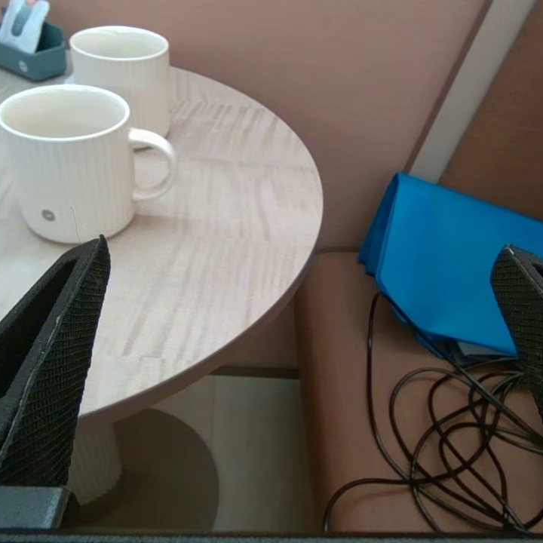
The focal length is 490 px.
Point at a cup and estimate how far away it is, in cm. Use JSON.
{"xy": [105, 62], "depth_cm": 44.1}
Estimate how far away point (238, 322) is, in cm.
33.6
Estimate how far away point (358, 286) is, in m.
0.80
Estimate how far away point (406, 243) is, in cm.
69.6
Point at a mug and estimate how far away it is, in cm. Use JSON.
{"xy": [72, 119], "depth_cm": 38.5}
